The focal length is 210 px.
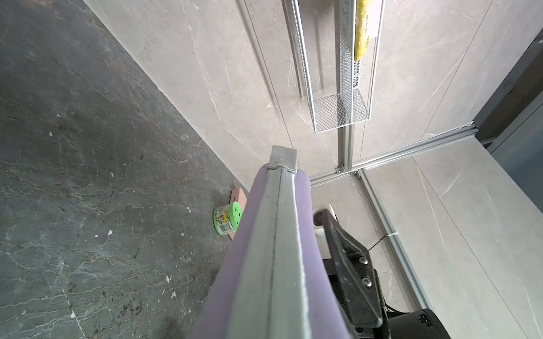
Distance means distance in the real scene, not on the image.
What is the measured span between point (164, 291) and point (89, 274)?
11.0cm

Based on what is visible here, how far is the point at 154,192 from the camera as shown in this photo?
34.1 centimetres

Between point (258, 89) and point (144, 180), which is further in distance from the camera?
point (258, 89)

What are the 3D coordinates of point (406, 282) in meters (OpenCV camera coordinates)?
(0.442, 0.347, 0.692)

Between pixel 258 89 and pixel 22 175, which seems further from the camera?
pixel 258 89

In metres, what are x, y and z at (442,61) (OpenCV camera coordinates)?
(0.452, -0.266, 0.548)

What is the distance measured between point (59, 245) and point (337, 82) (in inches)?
22.68

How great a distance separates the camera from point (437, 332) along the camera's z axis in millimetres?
196

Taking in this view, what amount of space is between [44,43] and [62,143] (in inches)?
4.33

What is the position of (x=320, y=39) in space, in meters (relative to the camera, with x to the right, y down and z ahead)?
(0.105, -0.261, 0.451)

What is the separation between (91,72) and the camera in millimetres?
287

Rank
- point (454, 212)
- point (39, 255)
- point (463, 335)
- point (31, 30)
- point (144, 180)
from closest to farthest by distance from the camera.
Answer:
point (39, 255)
point (31, 30)
point (144, 180)
point (463, 335)
point (454, 212)

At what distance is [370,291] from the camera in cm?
15.9

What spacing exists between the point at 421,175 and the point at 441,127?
18.4 cm

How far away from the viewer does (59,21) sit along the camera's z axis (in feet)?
0.865

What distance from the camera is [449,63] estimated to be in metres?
0.557

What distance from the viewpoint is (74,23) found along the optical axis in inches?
11.14

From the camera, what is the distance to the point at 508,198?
71.2 cm

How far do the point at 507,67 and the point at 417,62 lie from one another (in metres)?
0.331

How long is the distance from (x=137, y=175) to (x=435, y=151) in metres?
1.017

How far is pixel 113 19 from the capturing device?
0.346 metres

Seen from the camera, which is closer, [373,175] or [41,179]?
[41,179]

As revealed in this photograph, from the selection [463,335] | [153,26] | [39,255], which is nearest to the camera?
[39,255]
